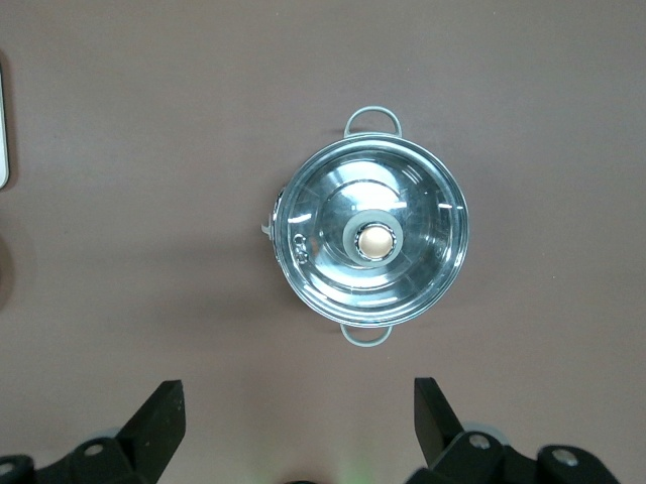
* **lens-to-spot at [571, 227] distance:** 60.5cm
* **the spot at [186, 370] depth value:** 65.4cm
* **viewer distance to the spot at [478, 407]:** 65.7cm
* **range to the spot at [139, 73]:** 57.8cm
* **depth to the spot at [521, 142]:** 58.5cm
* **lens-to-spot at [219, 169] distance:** 59.9cm
